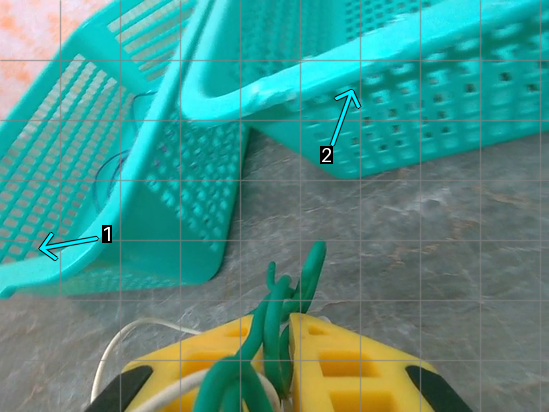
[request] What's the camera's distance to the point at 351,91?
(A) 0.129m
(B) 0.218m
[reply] A
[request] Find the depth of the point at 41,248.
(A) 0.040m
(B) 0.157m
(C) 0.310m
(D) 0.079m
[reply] C
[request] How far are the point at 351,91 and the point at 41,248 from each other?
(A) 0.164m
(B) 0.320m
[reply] B
